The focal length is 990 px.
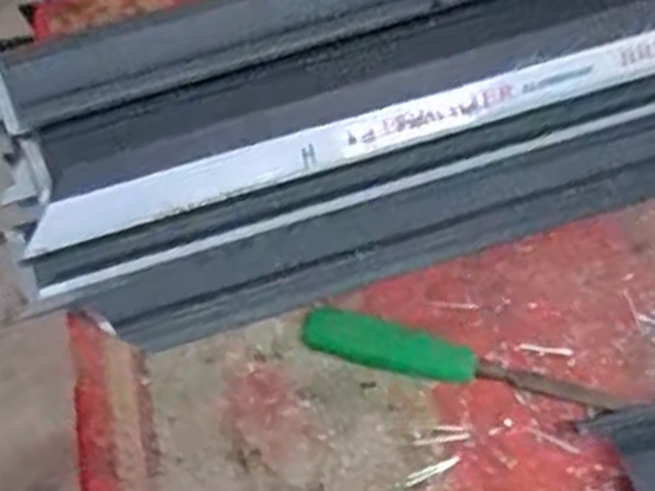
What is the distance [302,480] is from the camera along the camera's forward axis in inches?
23.73

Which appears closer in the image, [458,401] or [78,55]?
[458,401]

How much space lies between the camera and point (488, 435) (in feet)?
2.02

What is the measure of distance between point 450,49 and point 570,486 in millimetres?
298

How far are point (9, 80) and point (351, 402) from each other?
325 mm

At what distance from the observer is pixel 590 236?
67.9 cm

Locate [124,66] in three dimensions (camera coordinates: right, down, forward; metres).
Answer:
(-0.141, -0.124, 0.700)

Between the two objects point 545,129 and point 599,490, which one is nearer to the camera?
point 599,490

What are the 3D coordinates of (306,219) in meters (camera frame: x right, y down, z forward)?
(-0.014, -0.017, 0.660)

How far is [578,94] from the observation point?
0.68 metres

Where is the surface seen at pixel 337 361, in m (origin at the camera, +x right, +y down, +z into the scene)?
(0.006, 0.075, 0.639)

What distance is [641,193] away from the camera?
2.261 feet

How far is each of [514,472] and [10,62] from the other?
43.7 centimetres

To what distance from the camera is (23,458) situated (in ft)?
4.61

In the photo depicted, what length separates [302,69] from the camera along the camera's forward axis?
2.260 ft

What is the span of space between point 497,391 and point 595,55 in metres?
0.24

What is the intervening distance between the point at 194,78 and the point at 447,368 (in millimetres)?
265

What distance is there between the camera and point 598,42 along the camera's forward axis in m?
0.68

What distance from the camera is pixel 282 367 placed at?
2.096 feet

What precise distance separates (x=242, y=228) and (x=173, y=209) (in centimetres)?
4.6

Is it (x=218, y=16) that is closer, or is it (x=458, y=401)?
(x=458, y=401)
